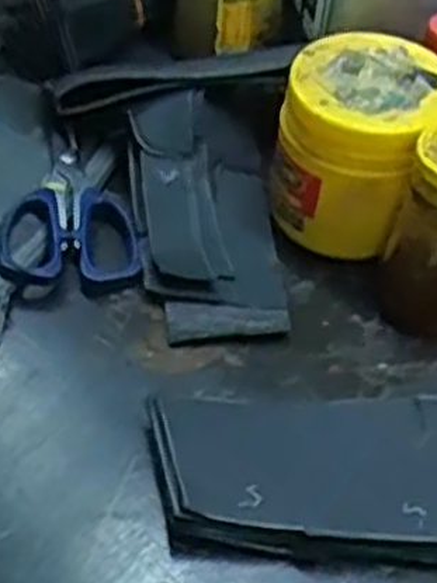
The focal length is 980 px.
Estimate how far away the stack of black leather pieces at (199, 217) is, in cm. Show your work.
Edge pixels: (180, 90), (229, 340)
Physical size ~ 14.9 cm
Apparent size = sqrt((229 - 180)**2 + (340 - 90)**2) = 255 px
Depth = focal length * physical size / apparent size = 980 * 14.9 / 255 = 57.3 cm
